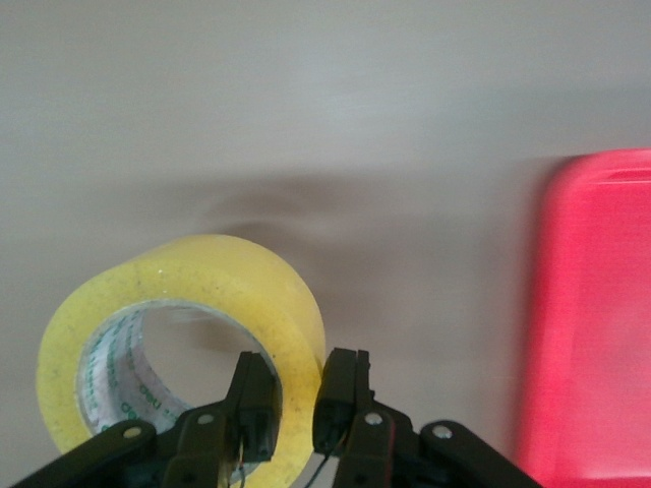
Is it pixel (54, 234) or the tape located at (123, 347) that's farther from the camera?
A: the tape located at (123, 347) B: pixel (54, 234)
B
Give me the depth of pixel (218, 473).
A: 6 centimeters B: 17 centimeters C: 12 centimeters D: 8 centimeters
D
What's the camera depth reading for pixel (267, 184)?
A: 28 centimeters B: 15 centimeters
A
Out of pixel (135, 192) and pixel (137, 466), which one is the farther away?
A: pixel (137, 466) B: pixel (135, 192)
B
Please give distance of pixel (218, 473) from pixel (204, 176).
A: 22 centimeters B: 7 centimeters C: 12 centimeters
A
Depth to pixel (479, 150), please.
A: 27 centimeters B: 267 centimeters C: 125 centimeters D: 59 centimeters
A
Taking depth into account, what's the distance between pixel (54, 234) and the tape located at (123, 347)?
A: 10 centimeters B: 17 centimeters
B
